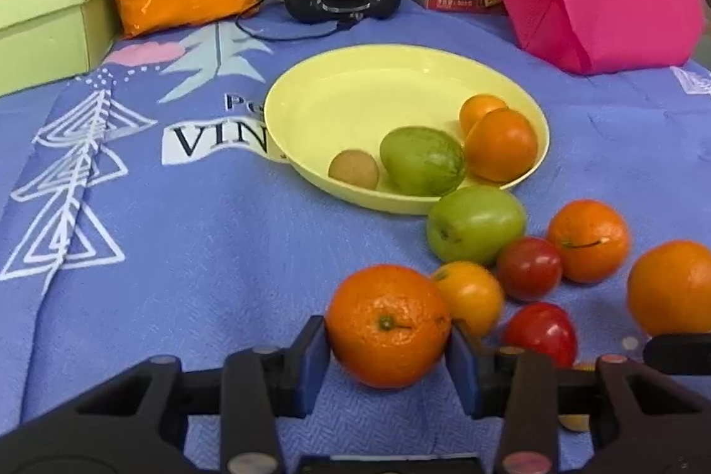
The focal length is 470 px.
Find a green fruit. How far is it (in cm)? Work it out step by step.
Pixel: (424, 161)
Opposite edges: (381, 161), (464, 161)
Size in pixels = 464 - 381 = 83 px
True size ≈ 4.3 cm
Depth = focal length · true size / size in pixels = 470 · 4.3 / 83 = 24.3 cm
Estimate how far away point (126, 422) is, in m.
0.063
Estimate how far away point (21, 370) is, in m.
0.140
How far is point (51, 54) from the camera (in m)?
0.312
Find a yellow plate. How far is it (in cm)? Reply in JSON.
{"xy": [340, 99], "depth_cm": 32.2}
